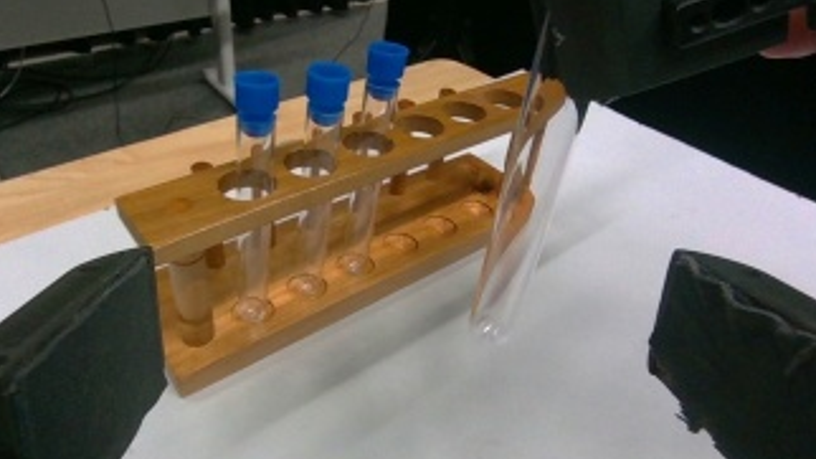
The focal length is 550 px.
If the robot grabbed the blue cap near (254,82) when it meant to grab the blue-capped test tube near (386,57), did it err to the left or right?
Left.

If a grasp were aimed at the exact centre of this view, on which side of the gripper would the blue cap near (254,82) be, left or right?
Left.

